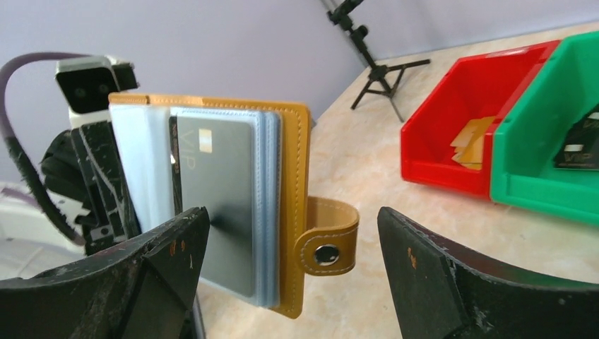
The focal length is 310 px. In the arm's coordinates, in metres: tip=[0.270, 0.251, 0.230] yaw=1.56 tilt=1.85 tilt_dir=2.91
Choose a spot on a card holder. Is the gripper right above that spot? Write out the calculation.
Card holder: pixel (318, 219)
Spot straight below the gripper: (291, 213)
Offset right in the picture ≈ 0.013 m
Offset up in the picture ≈ -0.011 m
Picture right, in the arm's axes = (cos(yaw), sin(yaw)) = (cos(1.56), sin(1.56)) = (0.011, 1.000)
Picture up, in the arm's axes = (-sin(yaw), cos(yaw)) = (-1.000, 0.011)
Move = offset right · picture right + offset up · picture up = 0.013 · (0.011, 1.000) + (-0.011) · (-1.000, 0.011) = (0.011, 0.013) m
Target = tip + move = (0.270, 0.251) + (0.011, 0.013) = (0.281, 0.264) m
Length of the move = √(0.011² + 0.013²) = 0.017 m
Lined up (within 0.02 m)? 0.017 < 0.02, so yes
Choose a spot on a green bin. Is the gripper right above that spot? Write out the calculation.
Green bin: pixel (533, 186)
Spot straight below the gripper: (291, 213)
Offset right in the picture ≈ 0.139 m
Offset up in the picture ≈ 0.102 m
Picture right, in the arm's axes = (cos(yaw), sin(yaw)) = (cos(1.56), sin(1.56)) = (0.011, 1.000)
Picture up, in the arm's axes = (-sin(yaw), cos(yaw)) = (-1.000, 0.011)
Move = offset right · picture right + offset up · picture up = 0.139 · (0.011, 1.000) + 0.102 · (-1.000, 0.011) = (-0.100, 0.140) m
Target = tip + move = (0.270, 0.251) + (-0.100, 0.140) = (0.170, 0.391) m
Length of the move = √((-0.100)² + 0.140²) = 0.172 m
Lined up (within 0.02 m)? 0.172 ≥ 0.02, so no
